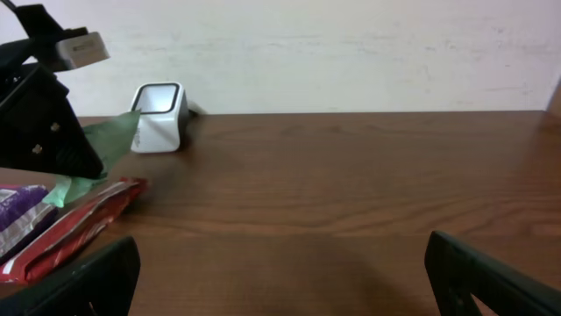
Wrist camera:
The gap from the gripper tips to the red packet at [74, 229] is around 291 millimeters.
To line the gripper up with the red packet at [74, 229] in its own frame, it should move 212 millimeters to the left and 119 millimeters down.
